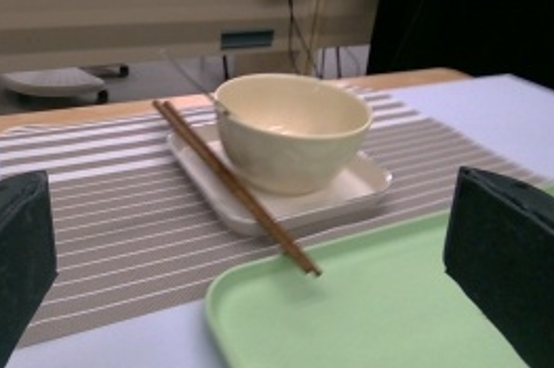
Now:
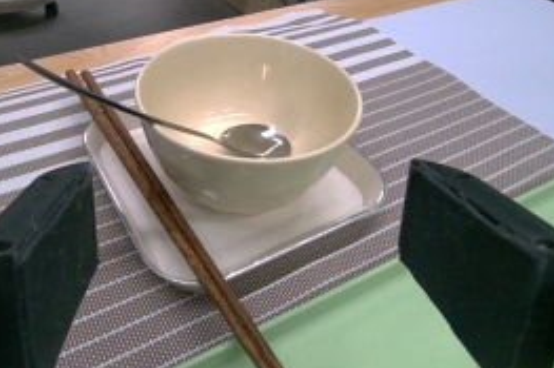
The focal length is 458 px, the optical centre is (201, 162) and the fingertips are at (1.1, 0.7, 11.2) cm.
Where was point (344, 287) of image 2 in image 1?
[360, 232]
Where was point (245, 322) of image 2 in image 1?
[289, 237]
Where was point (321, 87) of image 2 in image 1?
[343, 110]
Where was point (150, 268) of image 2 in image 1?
[219, 216]
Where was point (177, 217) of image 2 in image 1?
[240, 183]
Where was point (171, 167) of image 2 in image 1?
[237, 153]
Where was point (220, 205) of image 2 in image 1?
[269, 182]
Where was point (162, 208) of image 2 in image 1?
[229, 178]
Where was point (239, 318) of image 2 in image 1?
[285, 235]
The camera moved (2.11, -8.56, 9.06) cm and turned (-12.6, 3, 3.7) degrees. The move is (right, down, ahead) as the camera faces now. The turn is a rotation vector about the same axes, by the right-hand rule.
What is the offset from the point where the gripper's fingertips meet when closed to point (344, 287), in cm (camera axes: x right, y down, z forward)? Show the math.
Same point in image 1: (360, 232)
Lens distortion: small
Without the rotation = (360, 232) rotated by (12.6, -3, -3.7) degrees = (333, 121)
Shift in y = 121 - 287 = -166 px
Pixels from centre = 121 - 162 = -41 px
Depth = (focal length · move down - pixels from centre · move ahead) / shift = (458 · (-8.56) - (-41) · 9.06) / (-166) = (-3920.48 - (-371.46)) / (-166) = -3549.02 / (-166) = 21.4 cm
Right of the camera = (x - centre x) · depth / focal length = (344 - 201) · 21.4 / 458 = 6.7 cm
Down from the camera = (y - centre y) · depth / focal length = (287 - 162) · 21.4 / 458 = 5.8 cm
Offset = (right, down, depth) - fingertips = (6.7, 5.8, 21.4) - (1.1, 0.7, 11.2) = (5.6, 5.1, 10.2) cm
Between the fingers? no
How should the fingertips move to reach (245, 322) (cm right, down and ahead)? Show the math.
Same point in image 1: (289, 237)
Lens distortion: small
Without the rotation = (289, 237) rotated by (12.6, -3, -3.7) degrees = (265, 130)
Shift in y = 130 - 322 = -192 px
Pixels from centre = 130 - 162 = -32 px
Depth = (focal length · move down - pixels from centre · move ahead) / shift = (458 · (-8.56) - (-32) · 9.06) / (-192) = (-3920.48 - (-289.92)) / (-192) = -3630.56 / (-192) = 18.9 cm
Right of the camera = (x - centre x) · depth / focal length = (245 - 201) · 18.9 / 458 = 1.8 cm
Down from the camera = (y - centre y) · depth / focal length = (322 - 162) · 18.9 / 458 = 6.6 cm
Offset = (right, down, depth) - fingertips = (1.8, 6.6, 18.9) - (1.1, 0.7, 11.2) = (0.7, 5.9, 7.7) cm
Between the fingers? no
